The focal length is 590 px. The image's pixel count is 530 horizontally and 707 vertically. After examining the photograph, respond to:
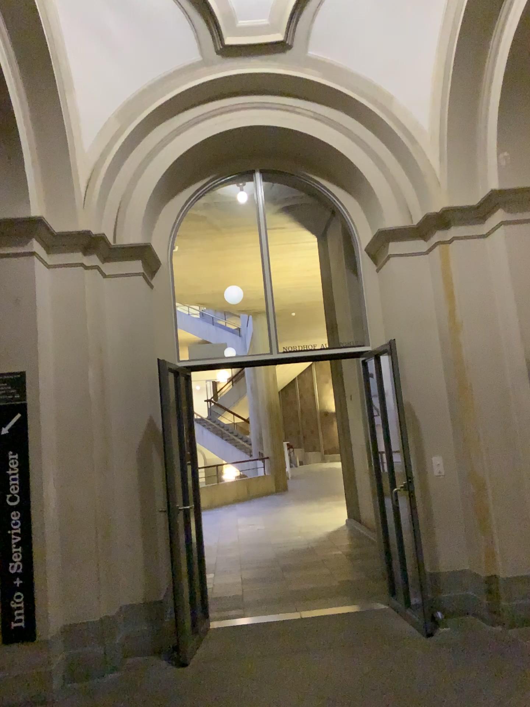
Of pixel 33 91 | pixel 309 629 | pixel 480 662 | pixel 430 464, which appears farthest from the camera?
pixel 430 464

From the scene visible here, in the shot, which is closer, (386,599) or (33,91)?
(33,91)

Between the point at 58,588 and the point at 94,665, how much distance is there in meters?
0.58

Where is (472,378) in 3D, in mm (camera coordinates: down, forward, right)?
(250, 4512, 1600)

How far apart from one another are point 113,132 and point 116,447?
243 centimetres

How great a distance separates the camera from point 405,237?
15.9 feet

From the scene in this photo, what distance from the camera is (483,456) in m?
4.40

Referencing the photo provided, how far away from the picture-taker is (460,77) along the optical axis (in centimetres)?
439

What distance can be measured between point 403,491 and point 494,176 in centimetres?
247

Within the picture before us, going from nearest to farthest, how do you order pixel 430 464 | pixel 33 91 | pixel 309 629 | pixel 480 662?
pixel 480 662 → pixel 33 91 → pixel 309 629 → pixel 430 464

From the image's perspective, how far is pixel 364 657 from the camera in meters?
3.79

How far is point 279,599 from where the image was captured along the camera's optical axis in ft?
16.3

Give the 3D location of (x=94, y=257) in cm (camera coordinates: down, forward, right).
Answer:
(-69, 457, -132)

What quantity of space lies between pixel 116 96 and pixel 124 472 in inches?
113

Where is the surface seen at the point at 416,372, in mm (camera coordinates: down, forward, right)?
(222, 4844, 1263)

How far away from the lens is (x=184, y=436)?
15.5ft

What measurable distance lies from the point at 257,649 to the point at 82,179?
3.68 meters

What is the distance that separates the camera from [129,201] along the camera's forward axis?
4.72m

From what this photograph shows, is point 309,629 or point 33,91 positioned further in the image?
point 309,629

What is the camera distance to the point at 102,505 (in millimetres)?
4242

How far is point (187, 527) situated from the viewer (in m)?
4.54

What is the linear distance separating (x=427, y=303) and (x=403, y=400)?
812 mm
